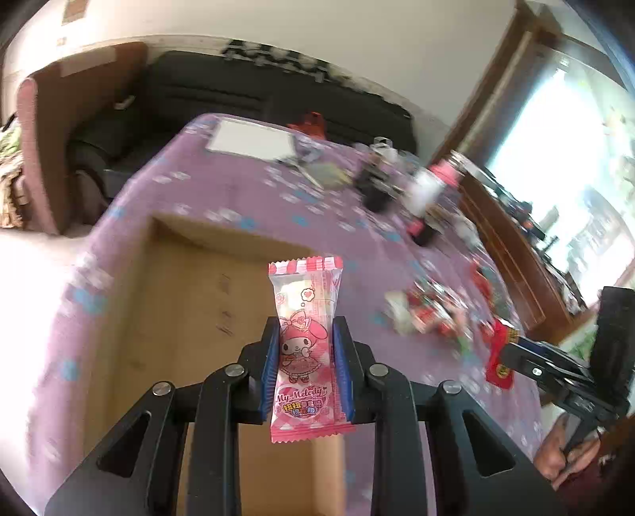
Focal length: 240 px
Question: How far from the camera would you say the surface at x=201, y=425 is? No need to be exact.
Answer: roughly 5 centimetres

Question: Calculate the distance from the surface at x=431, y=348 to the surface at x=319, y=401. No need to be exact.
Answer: roughly 28 centimetres

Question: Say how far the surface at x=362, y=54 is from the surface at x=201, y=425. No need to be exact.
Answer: roughly 182 centimetres

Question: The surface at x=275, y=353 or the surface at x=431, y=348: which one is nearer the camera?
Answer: the surface at x=275, y=353

